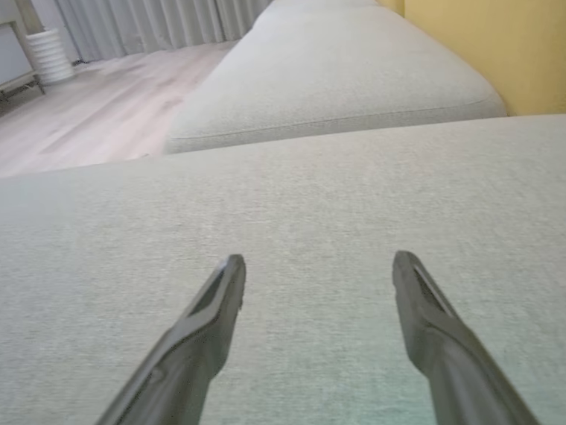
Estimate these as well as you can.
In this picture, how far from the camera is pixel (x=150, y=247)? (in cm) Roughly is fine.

About 25 cm.

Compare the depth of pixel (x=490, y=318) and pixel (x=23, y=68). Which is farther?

Pixel (x=23, y=68).

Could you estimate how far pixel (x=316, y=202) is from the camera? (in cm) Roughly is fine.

About 26 cm.

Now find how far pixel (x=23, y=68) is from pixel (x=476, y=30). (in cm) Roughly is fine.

About 296 cm.

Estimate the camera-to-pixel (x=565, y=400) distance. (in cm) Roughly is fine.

About 13 cm.

